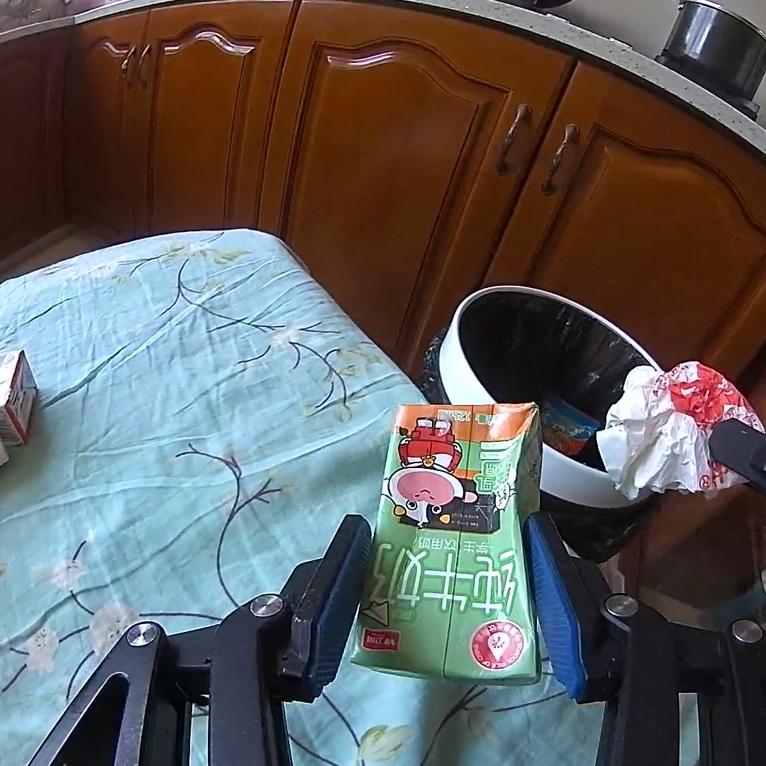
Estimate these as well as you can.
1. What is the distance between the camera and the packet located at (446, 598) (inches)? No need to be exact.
4
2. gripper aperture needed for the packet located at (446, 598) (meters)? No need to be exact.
0.04
